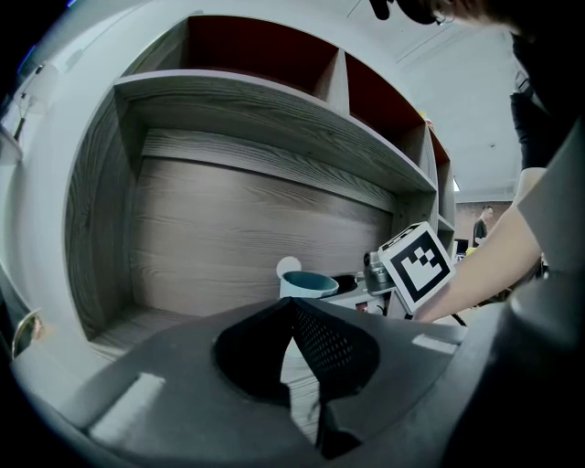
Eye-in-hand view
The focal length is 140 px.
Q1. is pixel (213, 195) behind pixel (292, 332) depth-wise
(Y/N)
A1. Y

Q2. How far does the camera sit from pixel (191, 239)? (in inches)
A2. That's 7.9 inches.

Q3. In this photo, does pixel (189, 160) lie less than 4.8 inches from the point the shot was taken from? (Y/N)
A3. N

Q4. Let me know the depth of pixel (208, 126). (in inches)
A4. Close to 6.6 inches.

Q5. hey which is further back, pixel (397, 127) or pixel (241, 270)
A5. Farther: pixel (397, 127)

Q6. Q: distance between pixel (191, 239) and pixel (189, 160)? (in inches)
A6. Estimated: 5.3 inches.

